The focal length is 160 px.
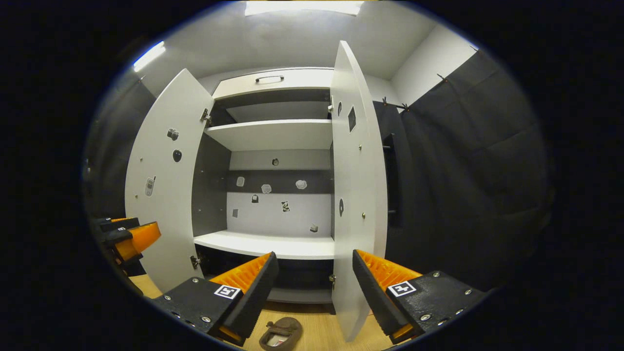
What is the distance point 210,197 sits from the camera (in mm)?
550

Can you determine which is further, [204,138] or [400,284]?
[204,138]

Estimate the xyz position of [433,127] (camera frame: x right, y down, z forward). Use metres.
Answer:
(0.773, -0.374, 0.732)

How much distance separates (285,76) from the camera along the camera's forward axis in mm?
490

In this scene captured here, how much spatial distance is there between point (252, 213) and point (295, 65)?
2.289 metres

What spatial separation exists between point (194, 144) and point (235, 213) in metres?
0.437

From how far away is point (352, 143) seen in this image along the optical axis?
0.785ft

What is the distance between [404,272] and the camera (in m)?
0.082

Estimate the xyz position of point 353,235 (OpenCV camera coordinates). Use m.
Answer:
(0.062, 0.100, 0.222)

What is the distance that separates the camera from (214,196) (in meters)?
0.583

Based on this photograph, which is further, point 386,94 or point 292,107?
point 386,94

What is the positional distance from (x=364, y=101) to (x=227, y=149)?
705mm

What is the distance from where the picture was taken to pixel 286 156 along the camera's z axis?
0.752m

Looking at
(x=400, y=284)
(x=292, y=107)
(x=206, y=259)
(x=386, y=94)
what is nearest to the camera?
(x=400, y=284)

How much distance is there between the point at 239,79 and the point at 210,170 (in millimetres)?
466

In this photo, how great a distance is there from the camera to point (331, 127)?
1.782ft

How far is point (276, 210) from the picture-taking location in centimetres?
70.0

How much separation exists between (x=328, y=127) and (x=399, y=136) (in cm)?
70.4

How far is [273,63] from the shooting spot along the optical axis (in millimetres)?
1599

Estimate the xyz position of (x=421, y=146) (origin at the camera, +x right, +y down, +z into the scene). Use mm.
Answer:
(734, -247, 851)

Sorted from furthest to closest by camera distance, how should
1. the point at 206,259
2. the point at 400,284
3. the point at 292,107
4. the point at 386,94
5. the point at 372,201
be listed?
the point at 386,94, the point at 292,107, the point at 206,259, the point at 372,201, the point at 400,284

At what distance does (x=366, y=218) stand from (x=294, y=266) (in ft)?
2.023
